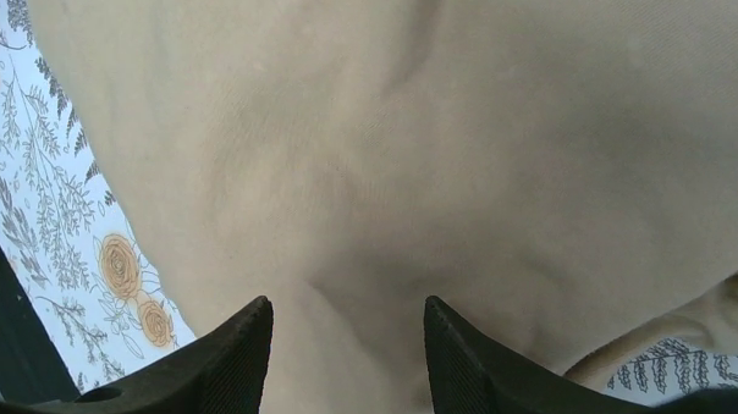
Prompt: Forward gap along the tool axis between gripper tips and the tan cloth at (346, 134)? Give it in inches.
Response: Around 1.8 inches.

